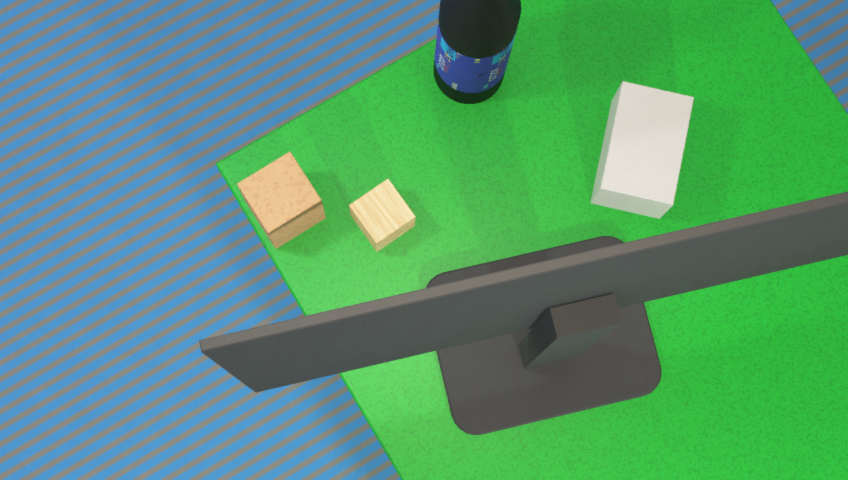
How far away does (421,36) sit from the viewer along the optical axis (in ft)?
6.725

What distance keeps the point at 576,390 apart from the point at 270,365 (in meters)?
0.420

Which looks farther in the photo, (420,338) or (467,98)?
(467,98)

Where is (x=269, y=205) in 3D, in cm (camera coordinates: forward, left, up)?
(128.1, 15.1, 3.4)

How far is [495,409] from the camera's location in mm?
1324

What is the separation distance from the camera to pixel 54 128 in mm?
2007

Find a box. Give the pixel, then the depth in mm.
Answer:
[282,200], 1282 mm

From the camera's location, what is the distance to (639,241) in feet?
2.864

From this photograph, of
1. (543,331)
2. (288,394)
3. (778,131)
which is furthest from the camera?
(288,394)

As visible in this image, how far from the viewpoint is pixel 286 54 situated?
203.9 centimetres

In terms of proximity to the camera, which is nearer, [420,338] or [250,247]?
[420,338]

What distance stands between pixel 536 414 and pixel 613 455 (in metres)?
0.089

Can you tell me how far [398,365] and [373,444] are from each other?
0.615m

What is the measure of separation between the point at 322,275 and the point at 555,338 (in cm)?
35.3

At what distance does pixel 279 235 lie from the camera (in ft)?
4.307

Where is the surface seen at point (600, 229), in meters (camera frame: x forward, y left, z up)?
(1.373, -0.185, 0.011)

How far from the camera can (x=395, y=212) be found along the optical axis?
1321mm

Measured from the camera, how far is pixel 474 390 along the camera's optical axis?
1327 millimetres
